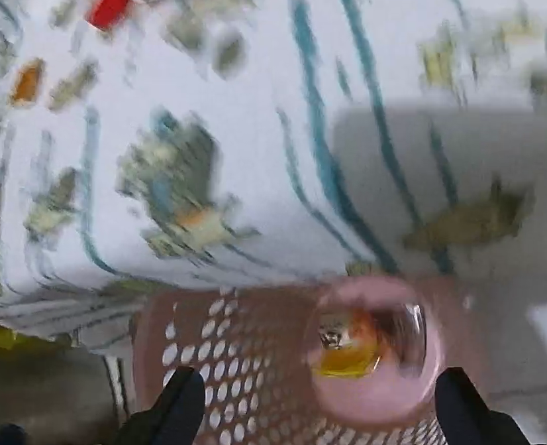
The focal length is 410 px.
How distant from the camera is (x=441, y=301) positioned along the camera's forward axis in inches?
7.50

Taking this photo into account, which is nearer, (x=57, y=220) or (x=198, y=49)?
(x=198, y=49)

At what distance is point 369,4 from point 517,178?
0.068 m

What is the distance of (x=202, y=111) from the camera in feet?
0.439

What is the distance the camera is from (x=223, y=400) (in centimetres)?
33.7

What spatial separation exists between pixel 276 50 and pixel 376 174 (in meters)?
0.055

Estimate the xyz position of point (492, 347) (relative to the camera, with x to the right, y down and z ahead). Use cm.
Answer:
(22.0, 12.3, 35.3)

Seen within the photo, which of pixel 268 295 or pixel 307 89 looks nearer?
pixel 307 89

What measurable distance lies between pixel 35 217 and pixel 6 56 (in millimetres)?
201

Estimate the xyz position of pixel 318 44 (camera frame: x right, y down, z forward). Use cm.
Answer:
(1.3, -5.5, 11.6)

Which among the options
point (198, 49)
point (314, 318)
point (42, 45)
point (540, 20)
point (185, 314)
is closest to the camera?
point (540, 20)

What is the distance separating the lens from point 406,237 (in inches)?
4.62

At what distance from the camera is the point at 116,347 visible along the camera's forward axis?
39.0 cm

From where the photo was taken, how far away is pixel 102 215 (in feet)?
0.498

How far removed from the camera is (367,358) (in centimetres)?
39.0

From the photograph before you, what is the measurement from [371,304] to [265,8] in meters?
0.335

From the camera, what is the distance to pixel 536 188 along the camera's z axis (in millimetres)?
94

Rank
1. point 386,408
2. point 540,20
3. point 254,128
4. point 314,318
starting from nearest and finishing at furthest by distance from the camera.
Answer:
point 540,20 < point 254,128 < point 386,408 < point 314,318

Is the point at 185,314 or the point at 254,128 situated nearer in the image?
the point at 254,128

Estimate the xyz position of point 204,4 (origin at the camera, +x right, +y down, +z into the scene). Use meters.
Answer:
(-0.030, -0.089, 0.148)

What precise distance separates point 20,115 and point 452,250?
25.7cm

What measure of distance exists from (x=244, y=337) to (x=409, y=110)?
31.0cm

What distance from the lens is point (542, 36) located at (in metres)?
0.083
